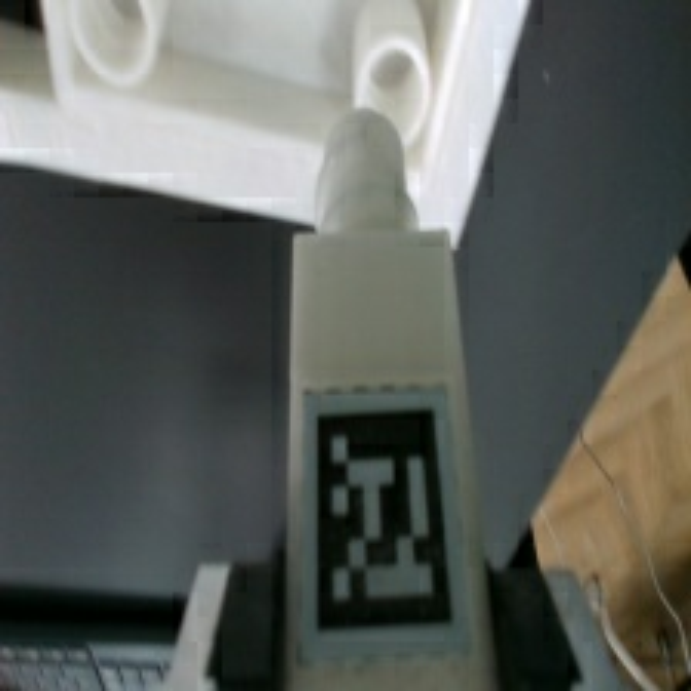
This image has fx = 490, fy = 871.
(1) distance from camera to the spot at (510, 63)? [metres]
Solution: 0.238m.
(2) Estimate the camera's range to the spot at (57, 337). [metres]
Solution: 0.308m.
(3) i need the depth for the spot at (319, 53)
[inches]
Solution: 9.1in.
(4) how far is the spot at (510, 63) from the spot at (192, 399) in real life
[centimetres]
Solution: 23.6cm.
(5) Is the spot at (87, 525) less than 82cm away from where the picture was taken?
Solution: Yes.
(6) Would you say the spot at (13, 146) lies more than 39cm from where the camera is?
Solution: No.
